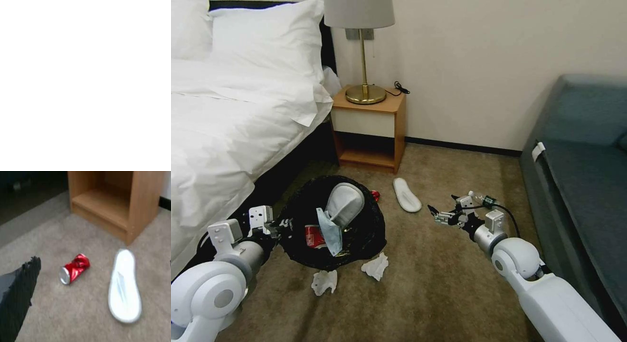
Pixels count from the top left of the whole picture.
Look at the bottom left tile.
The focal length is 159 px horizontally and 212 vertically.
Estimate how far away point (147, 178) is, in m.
0.661
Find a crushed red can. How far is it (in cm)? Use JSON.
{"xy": [75, 268], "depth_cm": 60.0}
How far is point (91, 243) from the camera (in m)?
0.754
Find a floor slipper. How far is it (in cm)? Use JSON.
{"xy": [124, 287], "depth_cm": 54.0}
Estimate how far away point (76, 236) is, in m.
0.790
